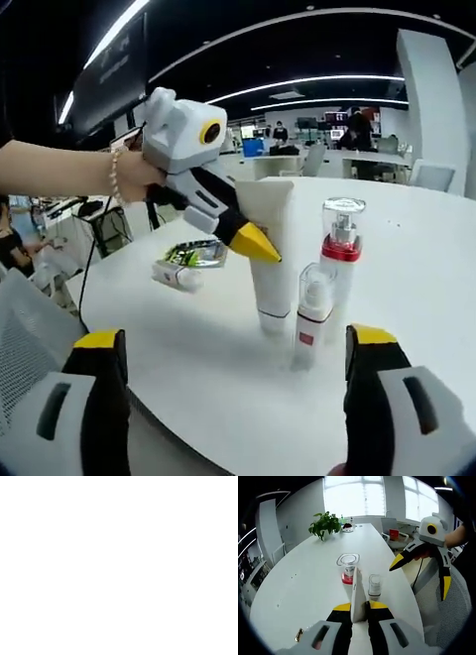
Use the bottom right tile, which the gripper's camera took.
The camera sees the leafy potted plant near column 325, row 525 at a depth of 0.7 m.
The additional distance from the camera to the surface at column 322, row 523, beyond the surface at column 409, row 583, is 0.4 m.
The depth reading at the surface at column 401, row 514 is 1.8 m.
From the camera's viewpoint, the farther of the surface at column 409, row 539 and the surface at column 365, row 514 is the surface at column 365, row 514.
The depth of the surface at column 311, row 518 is 1.9 m.
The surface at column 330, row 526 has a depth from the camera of 0.7 m.
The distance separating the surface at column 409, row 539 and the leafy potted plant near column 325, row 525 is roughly 2.0 m.
